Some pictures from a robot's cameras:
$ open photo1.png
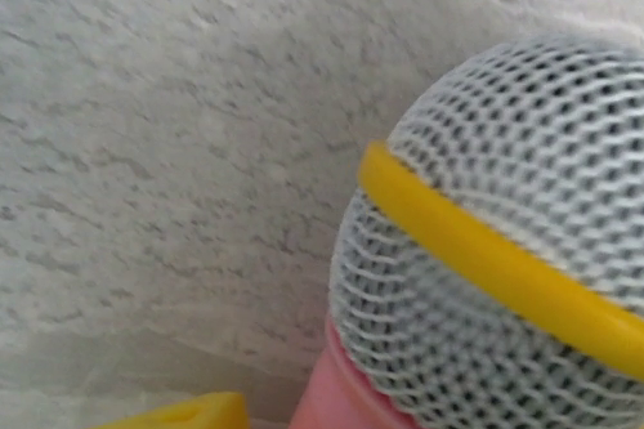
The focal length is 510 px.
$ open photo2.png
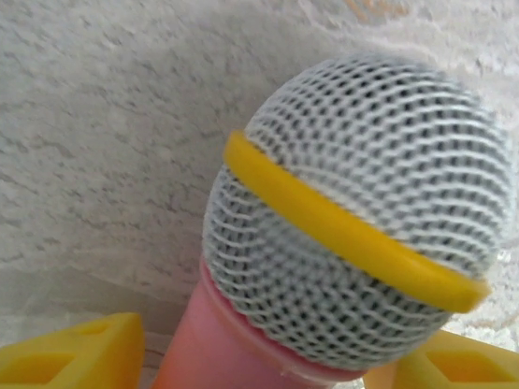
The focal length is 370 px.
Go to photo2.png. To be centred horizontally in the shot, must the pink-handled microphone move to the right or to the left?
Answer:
left
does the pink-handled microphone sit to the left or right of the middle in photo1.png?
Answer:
right
